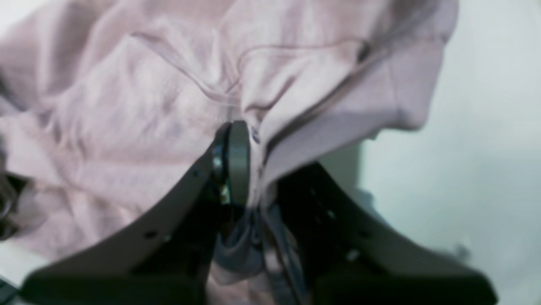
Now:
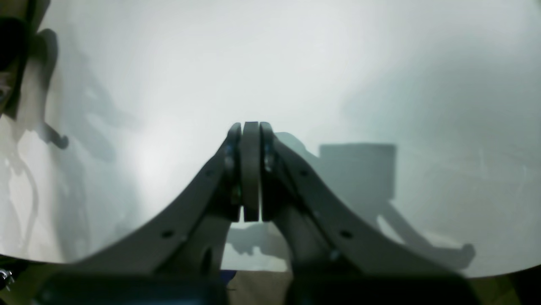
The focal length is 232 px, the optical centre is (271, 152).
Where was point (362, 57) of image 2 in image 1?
hidden
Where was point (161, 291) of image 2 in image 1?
on the gripper
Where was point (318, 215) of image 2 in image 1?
on the gripper
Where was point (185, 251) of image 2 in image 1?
on the gripper
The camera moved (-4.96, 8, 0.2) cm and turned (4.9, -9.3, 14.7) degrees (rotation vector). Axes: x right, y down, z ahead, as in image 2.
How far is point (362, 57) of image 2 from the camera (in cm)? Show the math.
In image 1: hidden, so can't triangulate
Depth by eye: about 13.6 cm
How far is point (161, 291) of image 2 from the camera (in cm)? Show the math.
In image 1: it moves with the camera, so can't triangulate
Depth by eye: about 3.7 cm
